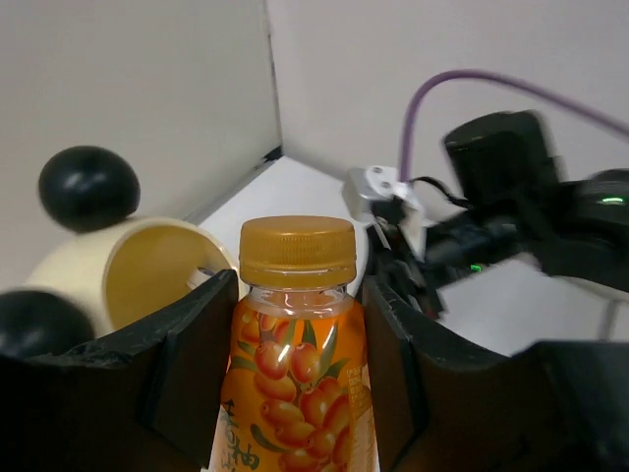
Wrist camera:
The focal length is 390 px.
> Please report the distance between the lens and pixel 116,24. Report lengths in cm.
The camera is 51.1 cm from pixel 116,24.
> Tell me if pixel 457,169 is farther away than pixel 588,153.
no
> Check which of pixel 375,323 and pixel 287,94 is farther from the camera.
pixel 287,94
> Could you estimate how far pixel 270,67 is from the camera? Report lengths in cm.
Roughly 78.3 cm from the viewpoint.
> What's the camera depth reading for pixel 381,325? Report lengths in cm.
Looks like 9.2 cm.
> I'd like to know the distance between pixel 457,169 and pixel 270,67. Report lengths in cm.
~59.8 cm
